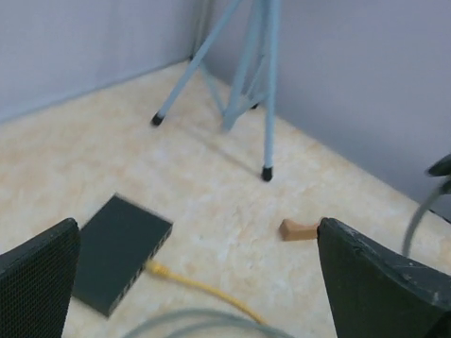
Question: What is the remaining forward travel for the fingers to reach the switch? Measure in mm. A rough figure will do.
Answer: 187 millimetres.

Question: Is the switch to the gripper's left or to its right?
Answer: Left.

